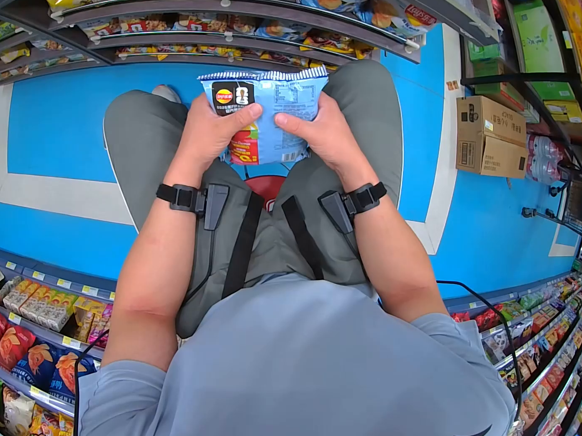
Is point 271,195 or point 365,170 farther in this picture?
point 271,195

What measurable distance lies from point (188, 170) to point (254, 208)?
0.190 meters

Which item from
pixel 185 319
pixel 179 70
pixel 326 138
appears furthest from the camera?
pixel 179 70

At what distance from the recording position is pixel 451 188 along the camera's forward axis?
3.992 feet

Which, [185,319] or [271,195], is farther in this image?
[271,195]

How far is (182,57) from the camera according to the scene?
700 millimetres

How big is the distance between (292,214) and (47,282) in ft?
3.817

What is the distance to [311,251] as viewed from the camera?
440 millimetres

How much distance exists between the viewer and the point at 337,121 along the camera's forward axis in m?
0.338

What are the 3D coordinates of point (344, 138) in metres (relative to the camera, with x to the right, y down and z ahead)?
(0.078, -0.110, 0.346)

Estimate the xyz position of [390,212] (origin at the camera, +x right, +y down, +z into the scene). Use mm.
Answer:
(151, -8, 371)

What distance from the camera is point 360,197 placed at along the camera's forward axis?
14.59 inches

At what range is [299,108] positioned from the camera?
316 mm

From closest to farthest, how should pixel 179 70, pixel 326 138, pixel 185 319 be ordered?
pixel 326 138, pixel 185 319, pixel 179 70

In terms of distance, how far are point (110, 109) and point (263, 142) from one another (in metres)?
0.268

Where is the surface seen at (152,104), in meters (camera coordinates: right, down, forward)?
(-0.220, -0.188, 0.344)

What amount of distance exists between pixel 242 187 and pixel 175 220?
0.663 ft

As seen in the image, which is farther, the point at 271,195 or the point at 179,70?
the point at 179,70

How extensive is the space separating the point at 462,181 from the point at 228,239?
4.388 ft

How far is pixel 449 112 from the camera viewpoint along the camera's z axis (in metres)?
1.090

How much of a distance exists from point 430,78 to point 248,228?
1199 millimetres

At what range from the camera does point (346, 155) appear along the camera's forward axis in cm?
35.2

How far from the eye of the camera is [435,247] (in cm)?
130.0
